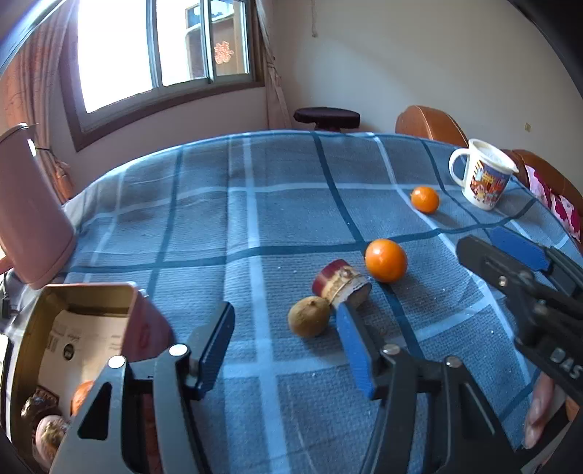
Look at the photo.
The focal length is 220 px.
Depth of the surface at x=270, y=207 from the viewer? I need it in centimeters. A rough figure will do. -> about 24 centimeters
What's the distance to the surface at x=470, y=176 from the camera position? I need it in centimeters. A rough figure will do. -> about 26 centimeters
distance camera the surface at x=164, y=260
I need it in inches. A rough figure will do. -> about 8 inches
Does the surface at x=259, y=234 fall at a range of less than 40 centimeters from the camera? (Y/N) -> Y
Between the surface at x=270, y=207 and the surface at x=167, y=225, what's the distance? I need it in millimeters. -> about 125 millimeters
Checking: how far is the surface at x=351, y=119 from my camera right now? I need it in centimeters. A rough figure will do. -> about 160 centimeters
